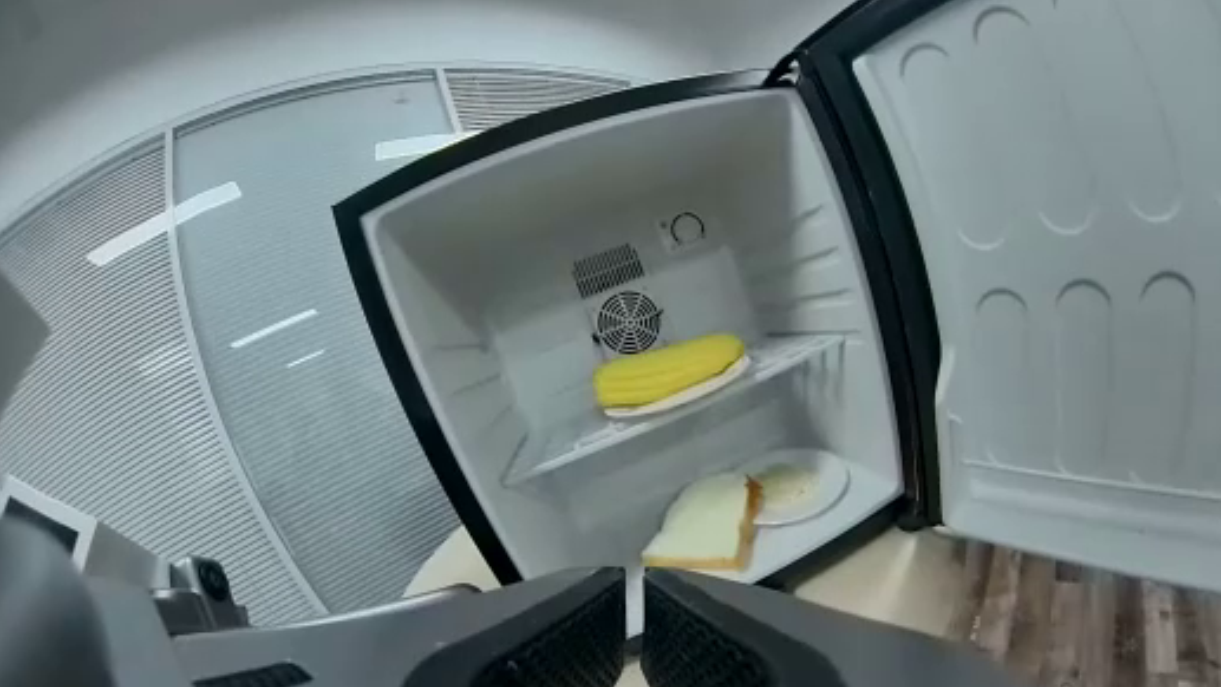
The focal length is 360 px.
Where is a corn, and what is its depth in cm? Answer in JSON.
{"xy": [667, 369], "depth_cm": 32.6}
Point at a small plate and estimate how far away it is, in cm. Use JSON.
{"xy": [801, 487], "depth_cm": 36.9}
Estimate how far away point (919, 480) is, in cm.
28.2
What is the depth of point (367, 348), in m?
0.983
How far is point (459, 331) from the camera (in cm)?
32.4
